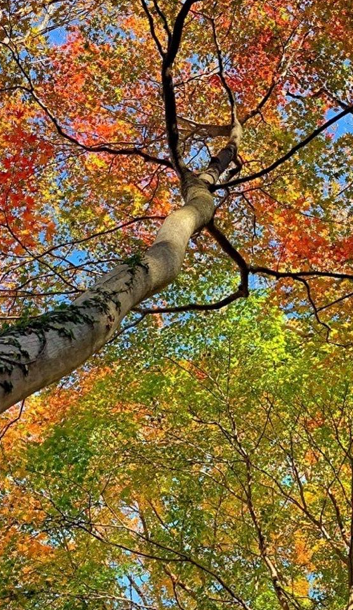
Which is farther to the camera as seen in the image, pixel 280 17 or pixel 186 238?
pixel 280 17

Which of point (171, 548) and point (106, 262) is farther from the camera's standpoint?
point (171, 548)

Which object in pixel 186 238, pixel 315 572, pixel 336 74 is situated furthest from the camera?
pixel 315 572

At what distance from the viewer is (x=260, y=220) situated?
10006 mm

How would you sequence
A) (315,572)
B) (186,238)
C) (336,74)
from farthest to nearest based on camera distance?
(315,572)
(336,74)
(186,238)

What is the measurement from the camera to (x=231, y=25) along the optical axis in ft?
30.9

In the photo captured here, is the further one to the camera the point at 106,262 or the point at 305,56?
the point at 305,56

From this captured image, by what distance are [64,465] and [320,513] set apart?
144 inches

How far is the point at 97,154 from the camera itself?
10.5m

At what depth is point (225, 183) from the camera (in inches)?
262

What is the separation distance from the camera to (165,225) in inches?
230

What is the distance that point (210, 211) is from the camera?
6.48 meters

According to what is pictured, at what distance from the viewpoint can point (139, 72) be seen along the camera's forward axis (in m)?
10.2

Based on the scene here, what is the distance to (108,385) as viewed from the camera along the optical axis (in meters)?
10.1

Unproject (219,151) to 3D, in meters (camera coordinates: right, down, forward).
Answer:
(0.51, -1.74, 8.88)

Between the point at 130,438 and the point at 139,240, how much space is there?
2.60 metres

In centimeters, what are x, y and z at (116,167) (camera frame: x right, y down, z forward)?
(-79, -182, 1049)

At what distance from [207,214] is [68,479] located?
3.80 metres

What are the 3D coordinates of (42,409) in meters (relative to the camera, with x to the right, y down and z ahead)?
(-2.09, 1.65, 11.76)

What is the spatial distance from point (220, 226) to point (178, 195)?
988mm

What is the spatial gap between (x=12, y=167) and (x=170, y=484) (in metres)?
4.49

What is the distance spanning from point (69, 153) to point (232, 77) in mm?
2312

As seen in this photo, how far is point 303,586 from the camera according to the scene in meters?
12.7
